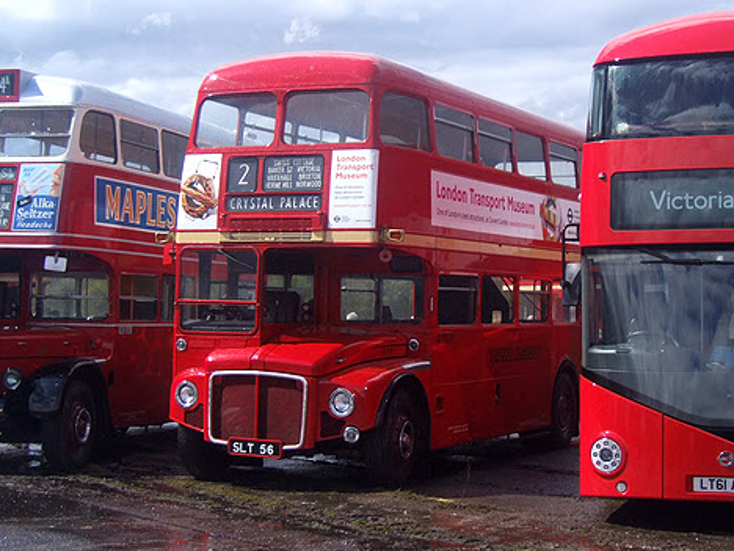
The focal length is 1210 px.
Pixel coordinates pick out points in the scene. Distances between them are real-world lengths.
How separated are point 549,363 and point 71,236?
6.34m

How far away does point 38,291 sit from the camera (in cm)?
1472

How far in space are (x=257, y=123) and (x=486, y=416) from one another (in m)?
4.38

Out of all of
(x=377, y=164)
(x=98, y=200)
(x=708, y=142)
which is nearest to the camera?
(x=708, y=142)

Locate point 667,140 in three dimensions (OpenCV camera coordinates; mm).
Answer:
(2373, -1066, 9478)

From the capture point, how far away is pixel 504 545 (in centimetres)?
907

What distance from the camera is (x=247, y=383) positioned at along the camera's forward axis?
11725 mm

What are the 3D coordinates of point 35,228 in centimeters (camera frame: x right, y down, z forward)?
(-372, -53, 1363)

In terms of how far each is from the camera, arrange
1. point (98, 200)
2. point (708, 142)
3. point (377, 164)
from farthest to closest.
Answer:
point (98, 200) > point (377, 164) > point (708, 142)

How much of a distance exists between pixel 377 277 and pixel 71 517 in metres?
4.28

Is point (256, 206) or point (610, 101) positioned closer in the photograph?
point (610, 101)

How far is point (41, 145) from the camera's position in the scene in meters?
14.0

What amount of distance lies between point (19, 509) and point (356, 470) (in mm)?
4037

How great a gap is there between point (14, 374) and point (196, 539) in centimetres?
483

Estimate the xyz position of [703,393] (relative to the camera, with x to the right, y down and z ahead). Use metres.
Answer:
(2.60, 0.91, 9.26)

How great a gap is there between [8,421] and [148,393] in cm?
247

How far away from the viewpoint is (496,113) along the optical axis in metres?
14.7

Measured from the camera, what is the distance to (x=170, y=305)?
633 inches

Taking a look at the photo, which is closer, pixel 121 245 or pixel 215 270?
pixel 215 270

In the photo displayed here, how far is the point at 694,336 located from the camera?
30.5 feet

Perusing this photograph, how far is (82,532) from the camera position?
31.5ft

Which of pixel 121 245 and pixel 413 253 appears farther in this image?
pixel 121 245

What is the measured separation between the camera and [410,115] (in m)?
12.7
